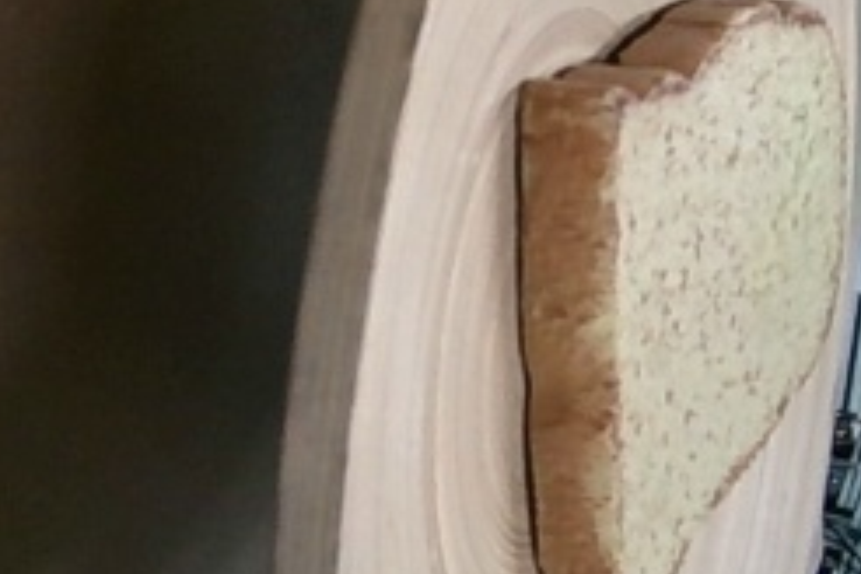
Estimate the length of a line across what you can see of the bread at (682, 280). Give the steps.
Real size ≈ 10.0 cm
Opposite edges: (682, 1), (682, 568)
Size in pixels = 568 - 1 = 567 px
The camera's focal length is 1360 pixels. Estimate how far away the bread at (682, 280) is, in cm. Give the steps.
Distance = focal length × real size / size in pixels = 1360 × 10.0 / 567 = 24.0 cm
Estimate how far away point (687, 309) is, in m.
0.23
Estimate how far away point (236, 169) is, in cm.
23.6
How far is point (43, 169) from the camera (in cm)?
18.9
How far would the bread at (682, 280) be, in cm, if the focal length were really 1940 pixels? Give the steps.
Distance = focal length × real size / size in pixels = 1940 × 10.0 / 567 = 34.2 cm
